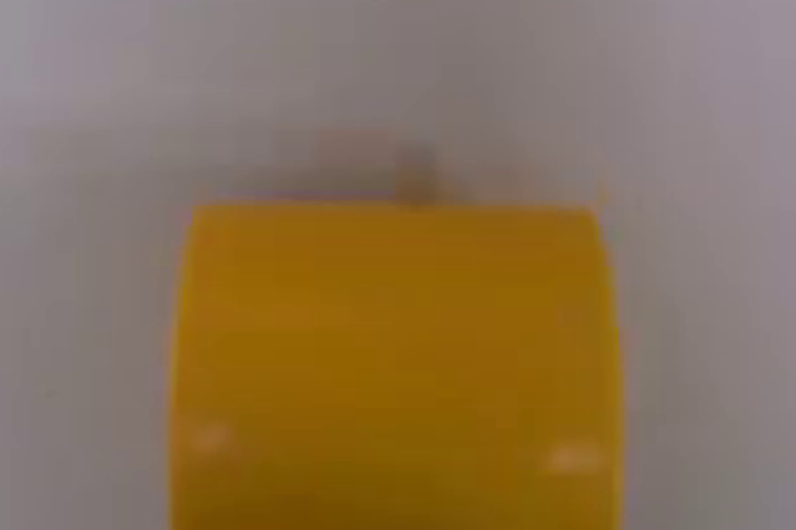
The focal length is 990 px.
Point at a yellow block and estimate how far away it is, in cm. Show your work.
Position in the image: (396, 460)
Edges: (173, 523), (617, 523)
Apparent span = 617 - 173 = 444 px
Actual span ≈ 3.1 cm
Depth = focal length · actual span / apparent span = 990 · 3.1 / 444 = 6.9 cm
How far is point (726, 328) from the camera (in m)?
0.093
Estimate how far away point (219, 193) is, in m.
0.091
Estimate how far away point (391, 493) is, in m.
0.069
